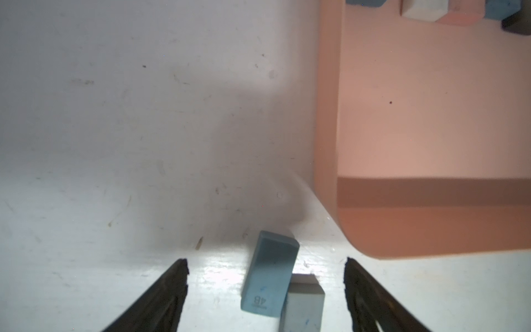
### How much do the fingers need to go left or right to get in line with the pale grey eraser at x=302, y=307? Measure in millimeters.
Right 24 millimeters

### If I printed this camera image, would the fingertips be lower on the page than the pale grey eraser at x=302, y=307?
No

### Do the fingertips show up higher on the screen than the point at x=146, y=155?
No

